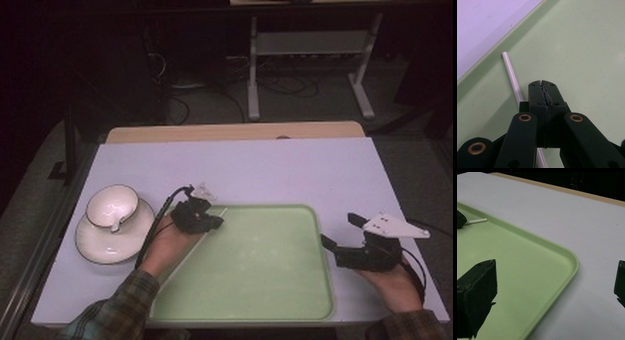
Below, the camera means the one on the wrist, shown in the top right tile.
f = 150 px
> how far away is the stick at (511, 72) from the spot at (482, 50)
1.4 inches
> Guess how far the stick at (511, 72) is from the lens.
4.8 inches
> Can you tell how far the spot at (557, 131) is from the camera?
3.0 inches
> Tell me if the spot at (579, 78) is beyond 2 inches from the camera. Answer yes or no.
Yes
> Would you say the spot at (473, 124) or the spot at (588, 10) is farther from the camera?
The spot at (588, 10)
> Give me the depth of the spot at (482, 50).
5.2 inches
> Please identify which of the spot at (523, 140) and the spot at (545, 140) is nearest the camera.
The spot at (523, 140)
